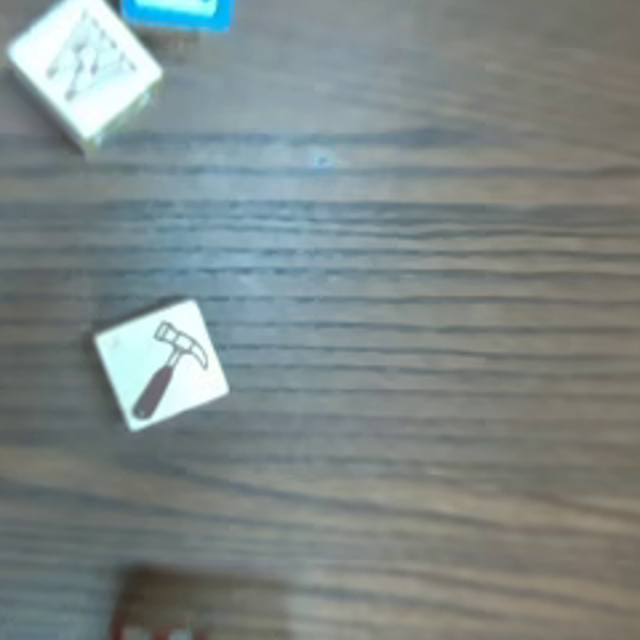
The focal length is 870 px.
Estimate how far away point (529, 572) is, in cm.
31.0
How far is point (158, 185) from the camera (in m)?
0.267
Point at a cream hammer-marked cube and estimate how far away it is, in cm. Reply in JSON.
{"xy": [158, 348], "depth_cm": 24.2}
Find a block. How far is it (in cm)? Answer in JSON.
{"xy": [81, 60], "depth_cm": 23.0}
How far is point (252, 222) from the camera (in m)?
0.275
